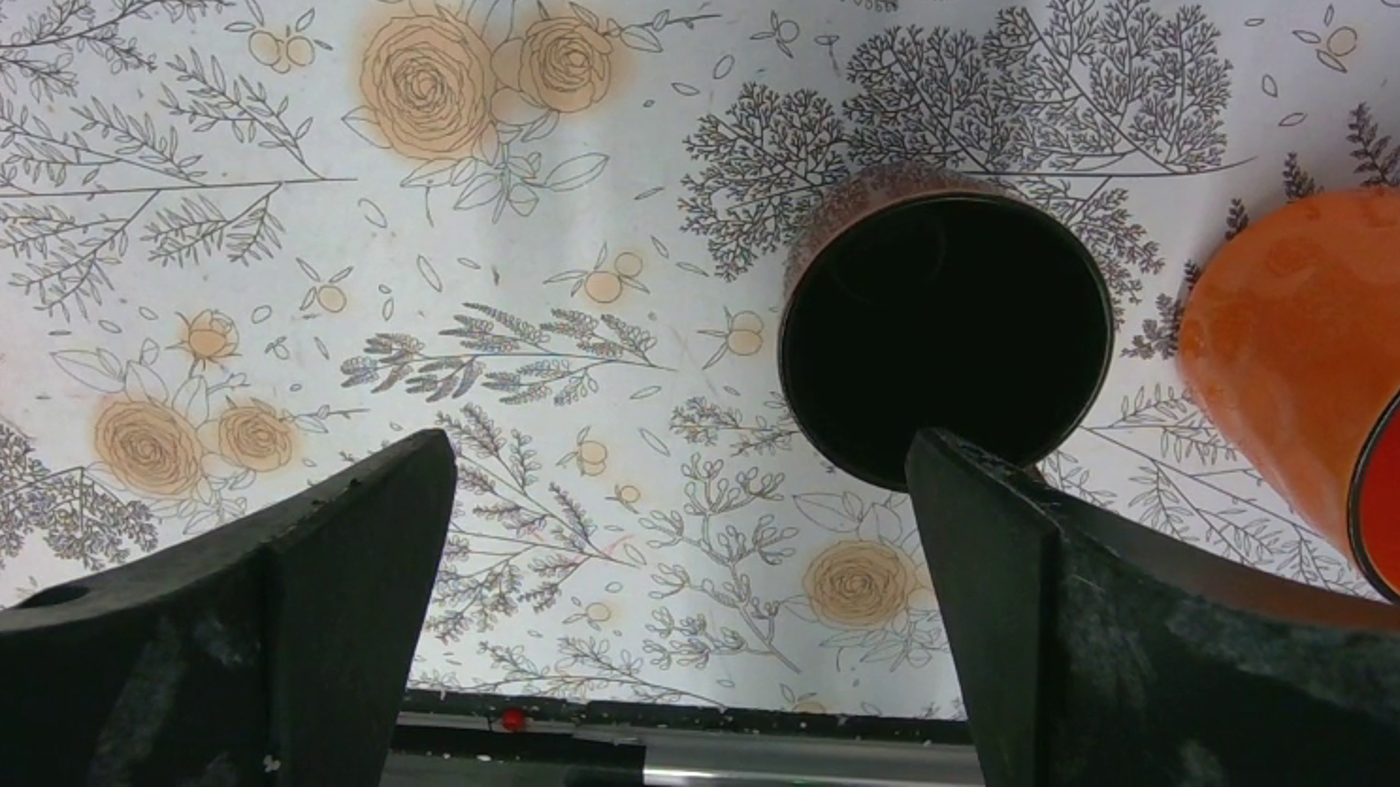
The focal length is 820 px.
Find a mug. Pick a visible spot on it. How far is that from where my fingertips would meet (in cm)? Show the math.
Where the fingertips would meet: pixel (679, 445), depth ≈ 14.9 cm
Mug: pixel (944, 311), depth ≈ 23.8 cm
Forward = object depth − fingertip depth = 23.8 − 14.9 = 8.9 cm
Right of the fingertips ≈ 7.7 cm
Down from the fingertips ≈ -2.8 cm
Straight-line distance = √(forward² + right² + down²) = √(8.9² + 7.7² + (-2.8)²) = 12.1 cm
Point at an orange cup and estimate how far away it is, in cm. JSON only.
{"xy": [1327, 321], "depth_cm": 18.9}
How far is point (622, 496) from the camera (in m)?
0.286
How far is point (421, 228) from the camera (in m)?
0.252
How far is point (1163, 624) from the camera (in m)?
0.071
